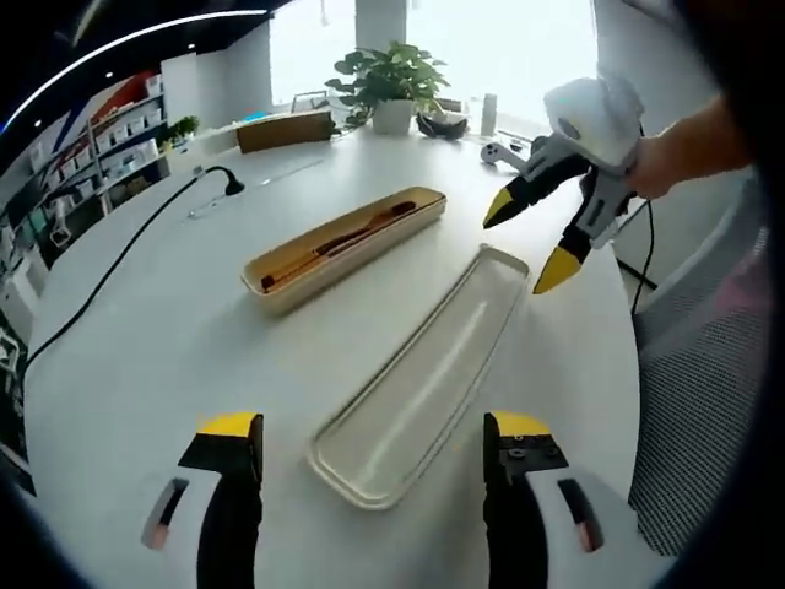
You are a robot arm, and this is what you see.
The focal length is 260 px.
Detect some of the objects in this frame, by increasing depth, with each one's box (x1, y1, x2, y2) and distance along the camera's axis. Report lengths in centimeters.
- white plastic tray lid: [309, 248, 527, 509]; 12.2 cm
- beige cutlery box: [242, 187, 446, 314]; 19.7 cm
- white game controller: [480, 142, 526, 171]; 51.5 cm
- brown cardboard box: [237, 109, 334, 153]; 62.8 cm
- black bowl: [416, 113, 469, 140]; 72.3 cm
- white cylindrical bottle: [481, 93, 498, 137]; 86.2 cm

